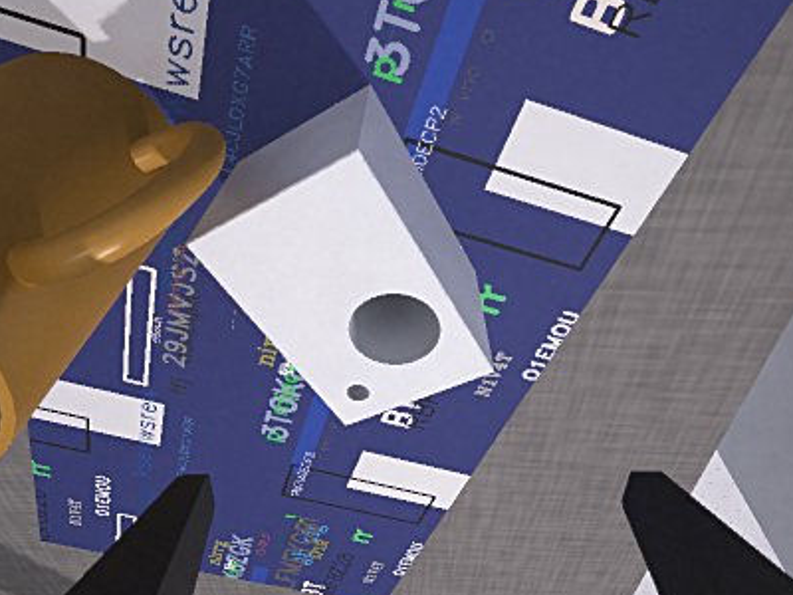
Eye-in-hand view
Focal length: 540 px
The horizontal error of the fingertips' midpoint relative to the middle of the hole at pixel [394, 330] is 10 millimetres.
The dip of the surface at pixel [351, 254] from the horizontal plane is 0 deg.
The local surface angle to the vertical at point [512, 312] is 90 deg.
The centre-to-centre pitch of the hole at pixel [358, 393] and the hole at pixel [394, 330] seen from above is 30 millimetres.
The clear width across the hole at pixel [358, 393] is 8 millimetres.
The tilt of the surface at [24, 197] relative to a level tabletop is 90 deg.
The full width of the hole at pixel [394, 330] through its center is 28 millimetres.
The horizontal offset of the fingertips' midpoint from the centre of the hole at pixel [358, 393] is 39 millimetres.
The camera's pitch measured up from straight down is 36 deg.
